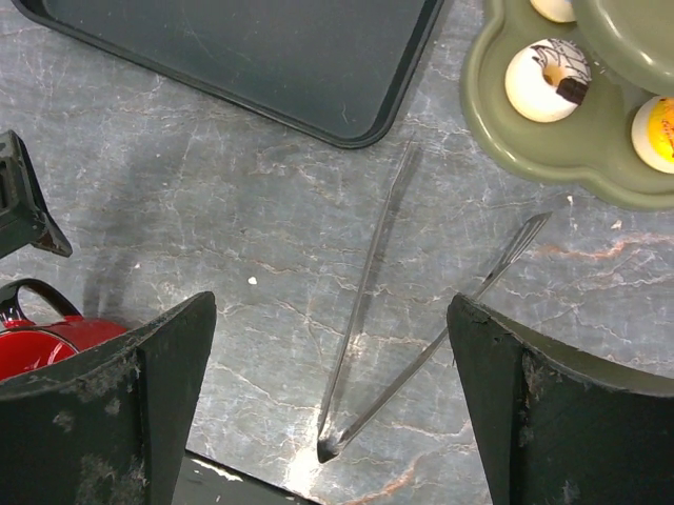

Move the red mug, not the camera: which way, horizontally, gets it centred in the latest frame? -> Right
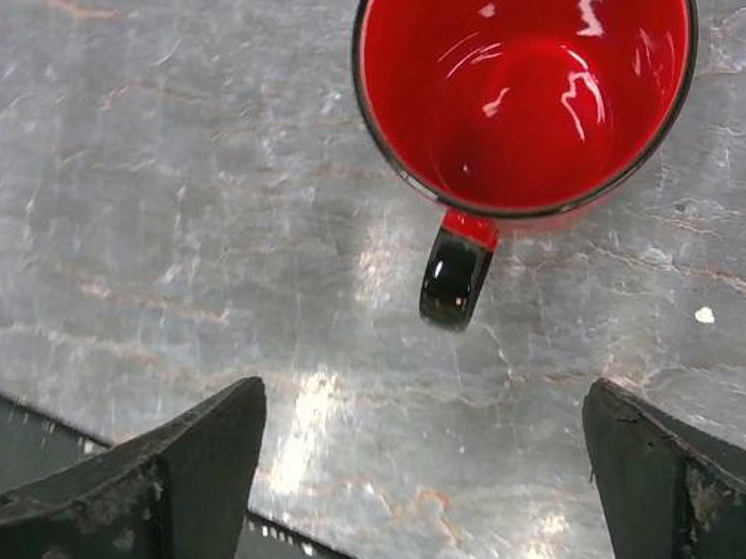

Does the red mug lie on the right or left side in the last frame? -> Right
